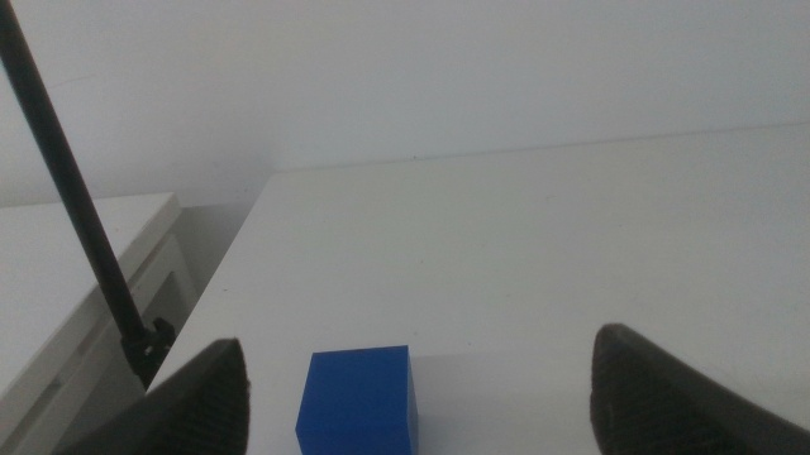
A list of the two items meant to run from right to left was accidentally written left to right. Which item heads that mistaken list, the thin black rod seen at (18,61) or the small deep-blue cube seen at (358,402)?
the thin black rod

Tallying items from right to left across the image, does the small deep-blue cube seen at (358,402) get tallied before the thin black rod seen at (18,61)?
yes

If the picture were flipped upside down, would the small deep-blue cube seen at (358,402) be above the thin black rod seen at (18,61)?
yes

